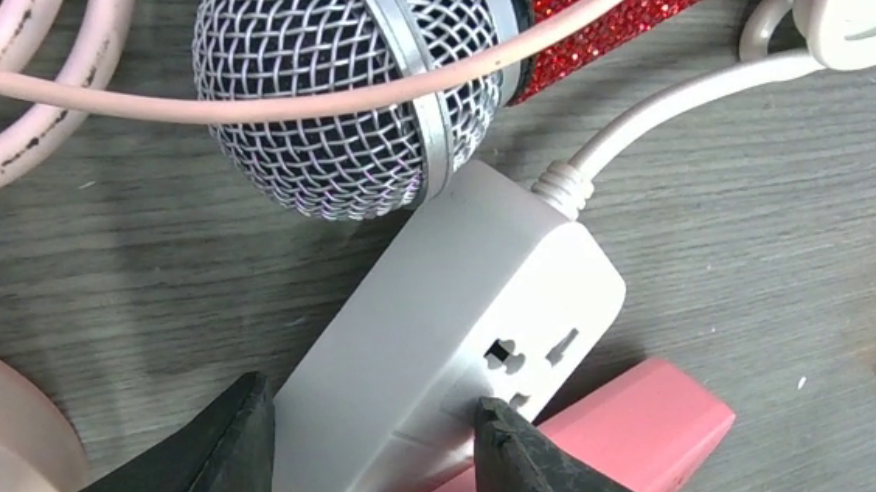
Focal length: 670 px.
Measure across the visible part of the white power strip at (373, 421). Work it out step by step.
Real size ≈ 4.2 cm
Edges: (301, 363), (443, 478)
Size in pixels = √((443 - 301)² + (478 - 363)²) = 183 px
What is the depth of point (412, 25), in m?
0.094
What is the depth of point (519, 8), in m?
0.106
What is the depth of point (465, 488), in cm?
15.1
